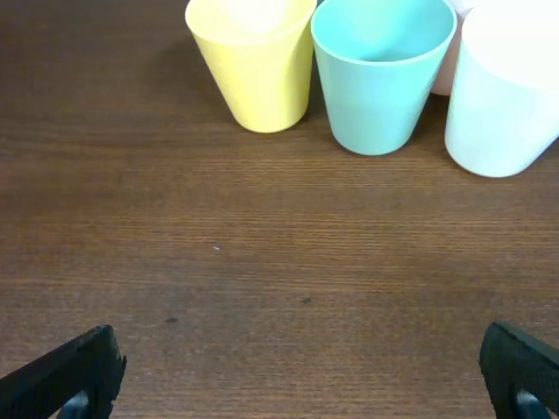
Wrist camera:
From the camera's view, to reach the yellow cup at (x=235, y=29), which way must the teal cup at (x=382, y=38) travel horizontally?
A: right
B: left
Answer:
B
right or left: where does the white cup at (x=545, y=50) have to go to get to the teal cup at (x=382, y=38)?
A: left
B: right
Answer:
A
